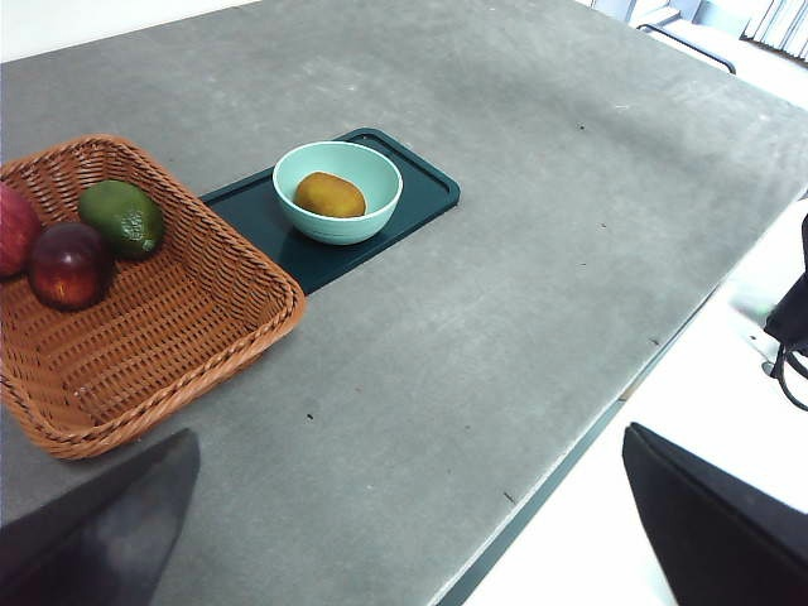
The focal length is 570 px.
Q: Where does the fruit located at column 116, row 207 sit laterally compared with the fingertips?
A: Something like 24.3 centimetres to the left.
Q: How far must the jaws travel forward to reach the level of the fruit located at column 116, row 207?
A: About 36.2 centimetres along the axis.
